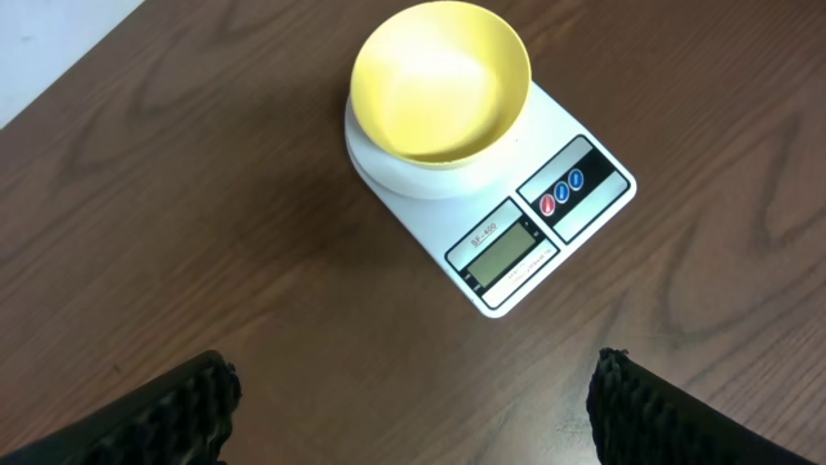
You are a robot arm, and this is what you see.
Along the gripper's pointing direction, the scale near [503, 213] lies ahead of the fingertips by 8.6 inches.
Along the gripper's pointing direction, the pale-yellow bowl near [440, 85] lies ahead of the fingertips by 10.4 inches.
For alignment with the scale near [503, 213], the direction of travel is right.
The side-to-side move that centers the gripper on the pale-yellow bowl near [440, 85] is 0.7 inches to the right.
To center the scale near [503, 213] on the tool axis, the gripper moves 2.6 inches to the right and 2.1 inches down.
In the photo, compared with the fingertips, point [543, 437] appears lower.
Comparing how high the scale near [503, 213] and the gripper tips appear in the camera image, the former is higher.
